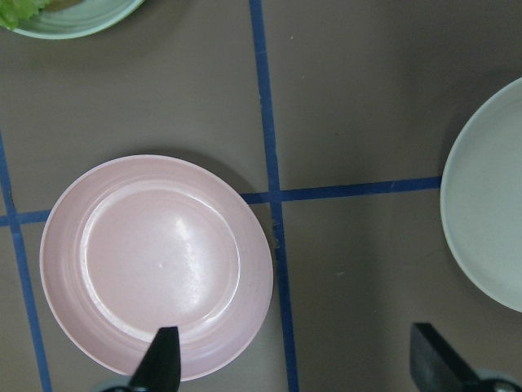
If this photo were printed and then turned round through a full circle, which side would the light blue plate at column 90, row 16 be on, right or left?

left

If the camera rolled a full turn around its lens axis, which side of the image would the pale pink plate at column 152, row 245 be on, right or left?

left

